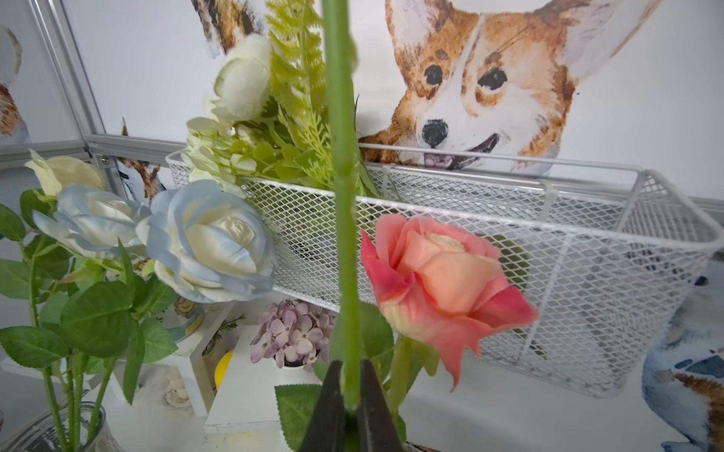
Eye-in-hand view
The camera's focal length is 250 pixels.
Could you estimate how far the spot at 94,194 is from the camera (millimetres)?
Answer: Roughly 228 mm from the viewpoint.
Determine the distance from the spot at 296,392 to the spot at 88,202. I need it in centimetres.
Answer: It's about 23.0 cm.
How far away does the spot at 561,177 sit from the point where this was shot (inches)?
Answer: Maybe 9.5 in.
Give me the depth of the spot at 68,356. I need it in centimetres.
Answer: About 26.3 cm from the camera.
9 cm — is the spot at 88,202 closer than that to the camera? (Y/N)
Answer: N
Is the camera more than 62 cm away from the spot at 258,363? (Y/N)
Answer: N
